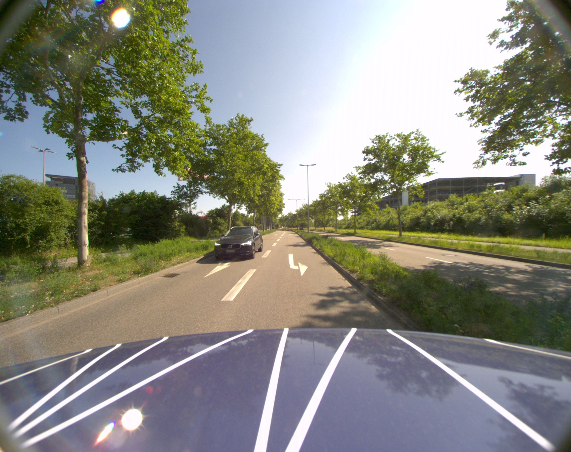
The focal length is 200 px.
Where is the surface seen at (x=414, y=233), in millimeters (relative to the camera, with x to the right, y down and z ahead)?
(20671, 848, 32378)

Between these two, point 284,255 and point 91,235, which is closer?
point 284,255

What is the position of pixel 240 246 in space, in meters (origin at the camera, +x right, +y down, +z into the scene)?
(-2.13, 0.84, 9.28)

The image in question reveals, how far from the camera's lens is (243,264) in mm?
9356

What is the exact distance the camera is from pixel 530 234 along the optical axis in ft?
59.8

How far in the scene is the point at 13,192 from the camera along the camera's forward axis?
9637mm

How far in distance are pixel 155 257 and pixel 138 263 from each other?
2.54 ft

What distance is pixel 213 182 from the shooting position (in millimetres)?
17714

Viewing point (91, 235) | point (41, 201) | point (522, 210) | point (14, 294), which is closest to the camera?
point (14, 294)

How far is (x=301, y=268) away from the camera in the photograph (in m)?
8.09

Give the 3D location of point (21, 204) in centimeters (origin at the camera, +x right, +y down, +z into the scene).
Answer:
(-1344, -123, 1017)

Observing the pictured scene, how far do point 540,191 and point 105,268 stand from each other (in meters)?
39.7

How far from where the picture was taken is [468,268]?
806cm

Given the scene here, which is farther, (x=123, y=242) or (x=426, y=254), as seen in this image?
(x=123, y=242)

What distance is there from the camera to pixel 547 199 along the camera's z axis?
2118 cm

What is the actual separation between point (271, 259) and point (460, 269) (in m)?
7.95

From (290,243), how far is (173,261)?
1172 cm

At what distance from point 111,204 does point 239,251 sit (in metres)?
12.2

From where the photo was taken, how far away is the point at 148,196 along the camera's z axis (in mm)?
19988

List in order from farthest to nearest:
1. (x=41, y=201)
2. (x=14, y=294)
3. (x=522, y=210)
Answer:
(x=522, y=210)
(x=41, y=201)
(x=14, y=294)

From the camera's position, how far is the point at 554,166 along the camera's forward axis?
8.55 metres

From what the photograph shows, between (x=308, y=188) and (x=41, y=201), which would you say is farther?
(x=308, y=188)

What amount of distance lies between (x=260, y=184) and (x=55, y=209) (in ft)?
58.8
